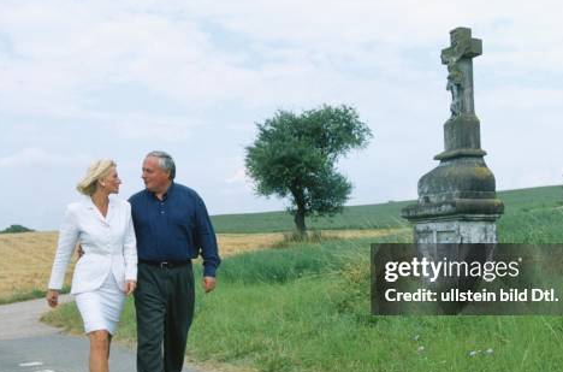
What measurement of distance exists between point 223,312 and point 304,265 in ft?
22.5

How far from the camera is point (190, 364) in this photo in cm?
824

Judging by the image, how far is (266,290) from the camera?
13.2 m

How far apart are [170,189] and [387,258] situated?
14.7 ft

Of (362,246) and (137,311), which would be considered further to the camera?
(362,246)

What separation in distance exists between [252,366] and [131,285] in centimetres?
227

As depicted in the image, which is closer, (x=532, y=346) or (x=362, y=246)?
(x=532, y=346)

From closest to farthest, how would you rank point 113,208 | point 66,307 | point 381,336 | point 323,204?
point 113,208 → point 381,336 → point 66,307 → point 323,204

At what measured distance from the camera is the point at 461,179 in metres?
9.28

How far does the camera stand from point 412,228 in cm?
1129

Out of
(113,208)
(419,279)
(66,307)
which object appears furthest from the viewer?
(66,307)

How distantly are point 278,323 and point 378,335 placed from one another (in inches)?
78.2

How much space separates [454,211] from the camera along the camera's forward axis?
29.7ft

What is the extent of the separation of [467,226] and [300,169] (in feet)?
128

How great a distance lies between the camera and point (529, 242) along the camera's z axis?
8.91m

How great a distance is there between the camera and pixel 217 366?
790 centimetres

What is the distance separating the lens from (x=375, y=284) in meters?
9.34

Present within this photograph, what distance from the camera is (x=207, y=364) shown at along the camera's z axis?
26.6 ft

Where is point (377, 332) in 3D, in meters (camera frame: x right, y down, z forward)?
(1.00, 1.53, 7.55)

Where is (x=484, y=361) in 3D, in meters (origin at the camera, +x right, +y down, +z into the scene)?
(1.65, 1.43, 5.85)

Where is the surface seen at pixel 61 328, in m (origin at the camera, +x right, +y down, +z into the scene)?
(-4.13, 2.68, 13.83)

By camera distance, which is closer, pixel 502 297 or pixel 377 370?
pixel 377 370

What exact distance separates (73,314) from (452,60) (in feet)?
28.6
